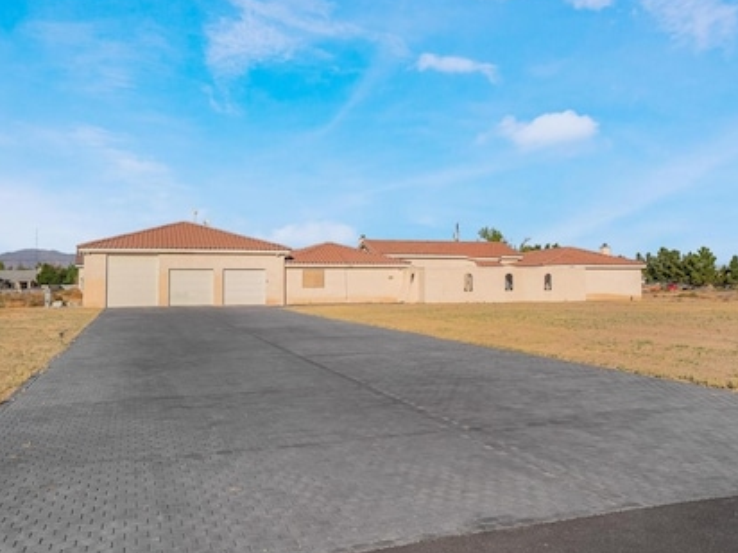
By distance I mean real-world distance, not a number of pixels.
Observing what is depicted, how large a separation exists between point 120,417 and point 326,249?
136ft

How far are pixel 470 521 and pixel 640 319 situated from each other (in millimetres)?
27573

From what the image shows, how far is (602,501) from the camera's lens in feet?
17.8

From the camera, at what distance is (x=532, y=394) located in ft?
34.4

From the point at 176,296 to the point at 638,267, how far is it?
120 ft

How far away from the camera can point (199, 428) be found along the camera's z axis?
27.9ft

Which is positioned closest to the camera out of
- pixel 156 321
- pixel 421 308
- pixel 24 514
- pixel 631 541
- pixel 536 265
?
pixel 631 541

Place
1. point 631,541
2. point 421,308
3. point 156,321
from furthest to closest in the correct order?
point 421,308 > point 156,321 > point 631,541

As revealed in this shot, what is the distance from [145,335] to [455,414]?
15599mm

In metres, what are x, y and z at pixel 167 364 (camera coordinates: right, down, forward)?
(-4.21, 1.84, 14.98)

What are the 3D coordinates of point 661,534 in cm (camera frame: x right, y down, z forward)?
(204, 179, 469)

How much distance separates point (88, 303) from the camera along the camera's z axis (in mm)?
42525

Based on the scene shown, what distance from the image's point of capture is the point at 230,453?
23.8 ft

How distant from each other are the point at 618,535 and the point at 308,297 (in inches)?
1699

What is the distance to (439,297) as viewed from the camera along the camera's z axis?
167 feet

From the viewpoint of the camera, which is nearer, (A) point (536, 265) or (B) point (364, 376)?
(B) point (364, 376)

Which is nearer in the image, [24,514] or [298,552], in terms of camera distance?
[298,552]

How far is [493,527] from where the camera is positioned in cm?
494

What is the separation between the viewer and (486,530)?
4.88 meters

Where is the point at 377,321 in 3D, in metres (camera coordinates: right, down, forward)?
(0.39, 1.89, 29.23)

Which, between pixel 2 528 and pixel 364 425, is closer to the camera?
pixel 2 528

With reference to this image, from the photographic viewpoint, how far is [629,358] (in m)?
15.2

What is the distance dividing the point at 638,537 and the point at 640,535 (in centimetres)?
4
